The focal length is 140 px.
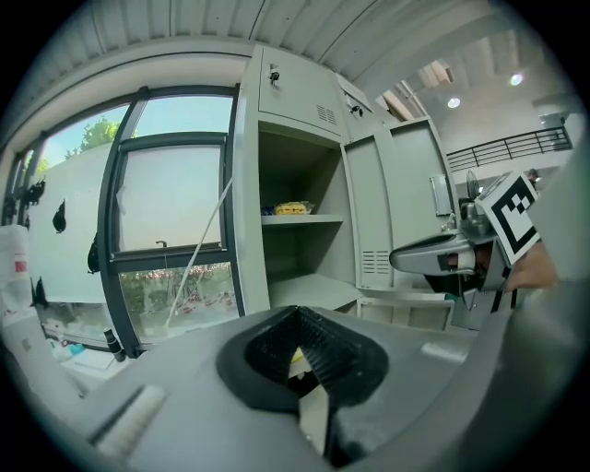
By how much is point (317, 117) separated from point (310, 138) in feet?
0.262

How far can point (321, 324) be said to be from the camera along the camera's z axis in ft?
0.257

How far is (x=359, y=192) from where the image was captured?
343mm

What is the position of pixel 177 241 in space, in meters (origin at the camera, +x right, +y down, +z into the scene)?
(-0.741, 0.028, 0.712)

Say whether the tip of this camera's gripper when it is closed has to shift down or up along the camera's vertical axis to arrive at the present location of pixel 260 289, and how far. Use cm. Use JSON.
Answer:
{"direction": "down", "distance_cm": 3.9}

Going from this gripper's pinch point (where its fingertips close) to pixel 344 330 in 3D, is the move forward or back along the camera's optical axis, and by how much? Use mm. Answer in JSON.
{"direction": "back", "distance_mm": 44}

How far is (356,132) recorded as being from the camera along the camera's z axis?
1.230ft

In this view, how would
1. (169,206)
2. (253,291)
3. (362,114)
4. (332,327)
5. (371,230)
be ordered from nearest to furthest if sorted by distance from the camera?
(332,327) → (253,291) → (371,230) → (362,114) → (169,206)

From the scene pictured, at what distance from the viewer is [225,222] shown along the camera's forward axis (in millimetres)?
819

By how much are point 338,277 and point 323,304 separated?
16.5cm

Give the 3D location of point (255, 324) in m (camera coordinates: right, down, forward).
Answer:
(-0.024, 0.052, 0.072)

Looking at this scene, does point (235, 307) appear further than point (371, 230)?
Yes

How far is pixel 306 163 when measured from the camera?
1.612 ft

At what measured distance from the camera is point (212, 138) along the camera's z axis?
0.777 metres

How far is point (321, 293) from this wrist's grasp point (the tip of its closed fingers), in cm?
27.1

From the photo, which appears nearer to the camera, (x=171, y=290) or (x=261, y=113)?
(x=261, y=113)

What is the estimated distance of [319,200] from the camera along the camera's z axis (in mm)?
506

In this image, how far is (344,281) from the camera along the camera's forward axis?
0.421m

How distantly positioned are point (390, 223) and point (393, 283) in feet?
0.481

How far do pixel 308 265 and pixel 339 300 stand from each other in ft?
1.006

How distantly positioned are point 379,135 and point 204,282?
3.911 feet

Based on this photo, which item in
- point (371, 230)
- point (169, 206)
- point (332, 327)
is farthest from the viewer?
point (169, 206)

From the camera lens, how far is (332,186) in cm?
43.5

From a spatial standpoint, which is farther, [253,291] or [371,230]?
[371,230]

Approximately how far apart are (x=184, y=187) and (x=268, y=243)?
0.706m

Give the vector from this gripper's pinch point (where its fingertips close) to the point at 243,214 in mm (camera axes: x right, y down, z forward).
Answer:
(-98, -94, 120)

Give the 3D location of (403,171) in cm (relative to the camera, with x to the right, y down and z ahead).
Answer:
(25.1, -15.4, 26.0)
